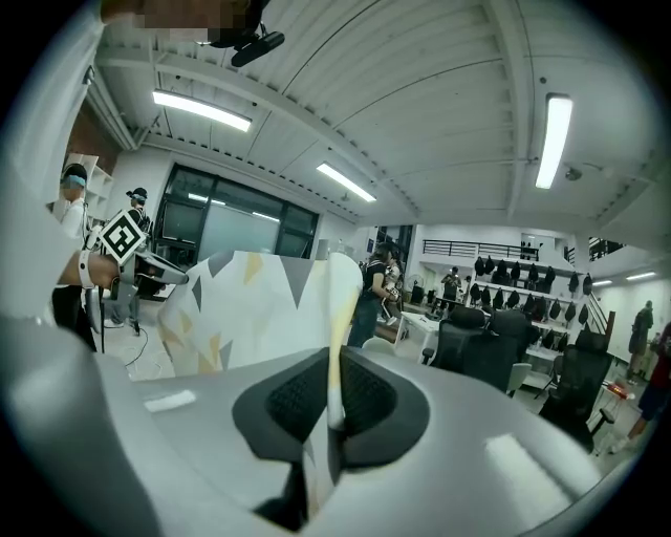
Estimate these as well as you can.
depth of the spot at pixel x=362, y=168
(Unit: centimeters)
approximately 207.2 cm
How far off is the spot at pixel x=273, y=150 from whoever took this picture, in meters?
approximately 2.166 m
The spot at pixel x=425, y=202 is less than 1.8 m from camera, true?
no
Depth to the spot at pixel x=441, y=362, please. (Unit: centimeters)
approximately 119.5 cm
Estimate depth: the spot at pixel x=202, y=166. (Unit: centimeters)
approximately 220.4 cm
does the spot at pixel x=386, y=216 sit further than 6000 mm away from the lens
no
